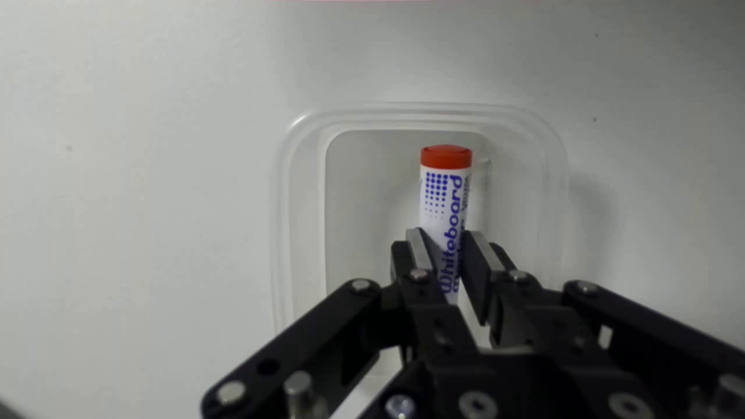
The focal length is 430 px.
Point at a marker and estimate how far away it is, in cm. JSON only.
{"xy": [445, 198], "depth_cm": 16.2}
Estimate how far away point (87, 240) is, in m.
0.23
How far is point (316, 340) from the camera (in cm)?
9.9
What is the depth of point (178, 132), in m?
0.21
